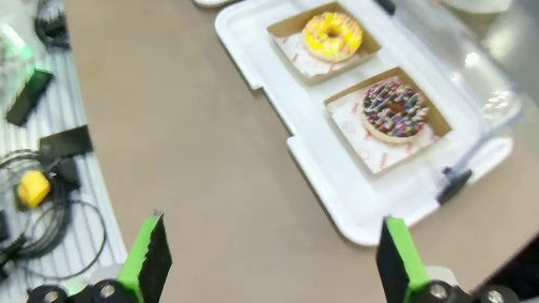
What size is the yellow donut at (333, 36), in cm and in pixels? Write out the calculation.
Physical span ≈ 9.2 cm
Edges: (304, 37), (362, 37)
Span in the image = 362 - 304 = 58 px
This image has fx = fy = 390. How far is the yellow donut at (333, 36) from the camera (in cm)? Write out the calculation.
Distance = focal length · physical span / span in the image = 390 · 9.2 / 58 = 61.9 cm
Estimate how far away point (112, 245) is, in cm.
62.1
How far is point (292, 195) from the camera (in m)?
0.503
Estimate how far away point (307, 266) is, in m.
0.451
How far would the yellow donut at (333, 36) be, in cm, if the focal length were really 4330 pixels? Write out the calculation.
Distance = focal length · physical span / span in the image = 4330 · 9.2 / 58 = 686.8 cm
